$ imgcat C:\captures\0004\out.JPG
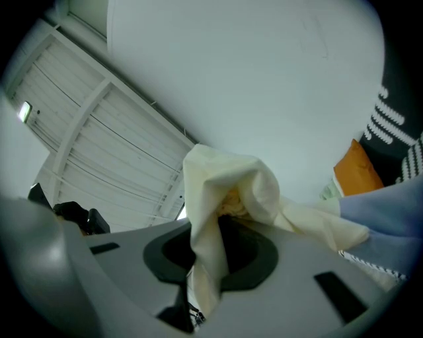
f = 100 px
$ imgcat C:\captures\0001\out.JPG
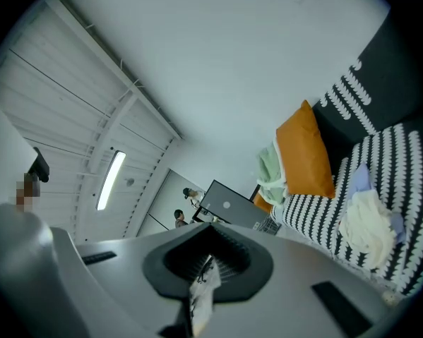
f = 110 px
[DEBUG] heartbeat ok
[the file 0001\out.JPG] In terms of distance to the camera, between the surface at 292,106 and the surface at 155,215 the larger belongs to the surface at 155,215.
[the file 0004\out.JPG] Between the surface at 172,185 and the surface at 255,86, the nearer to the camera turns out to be the surface at 255,86.
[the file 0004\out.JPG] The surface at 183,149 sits 166 cm from the camera.
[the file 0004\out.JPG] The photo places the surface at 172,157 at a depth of 155 cm.
